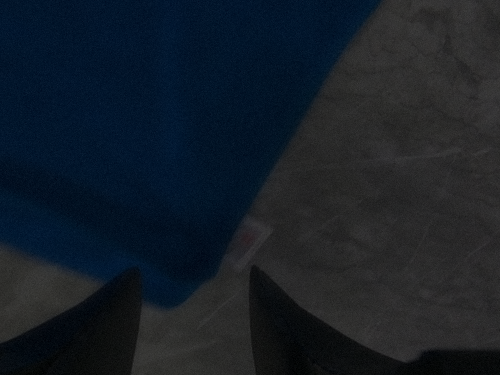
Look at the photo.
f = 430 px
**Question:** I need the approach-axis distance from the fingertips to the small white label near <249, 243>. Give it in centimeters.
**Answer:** 4.9cm.

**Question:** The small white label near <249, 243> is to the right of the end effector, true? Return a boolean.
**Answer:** True

